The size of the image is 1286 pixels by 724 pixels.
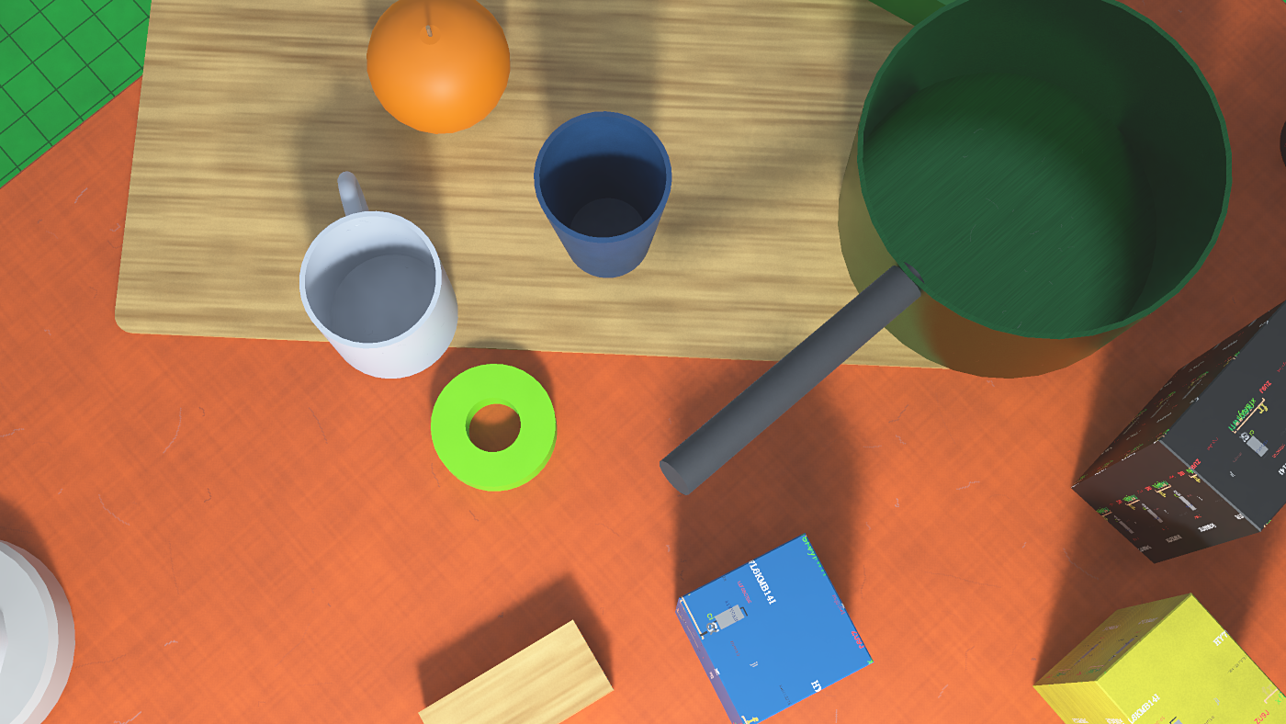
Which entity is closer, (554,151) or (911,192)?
(554,151)

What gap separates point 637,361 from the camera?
3.150ft

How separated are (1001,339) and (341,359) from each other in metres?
0.38

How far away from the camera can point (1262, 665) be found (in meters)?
0.92

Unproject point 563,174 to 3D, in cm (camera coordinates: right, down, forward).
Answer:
(-4.5, -10.6, 91.5)

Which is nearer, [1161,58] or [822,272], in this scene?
[1161,58]

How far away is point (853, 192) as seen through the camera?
0.89 metres

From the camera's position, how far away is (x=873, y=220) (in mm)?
856

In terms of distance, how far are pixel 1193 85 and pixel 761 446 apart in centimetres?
31.3

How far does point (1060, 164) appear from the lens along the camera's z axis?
0.98m

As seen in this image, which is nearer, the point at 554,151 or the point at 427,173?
the point at 554,151

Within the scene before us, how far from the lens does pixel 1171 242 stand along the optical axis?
0.94m

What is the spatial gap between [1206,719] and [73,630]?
613mm

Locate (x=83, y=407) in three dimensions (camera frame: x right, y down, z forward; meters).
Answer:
(-0.330, 0.027, 0.955)

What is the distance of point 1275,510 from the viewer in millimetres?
773

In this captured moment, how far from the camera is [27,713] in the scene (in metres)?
0.89

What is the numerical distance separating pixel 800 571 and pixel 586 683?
15.0cm
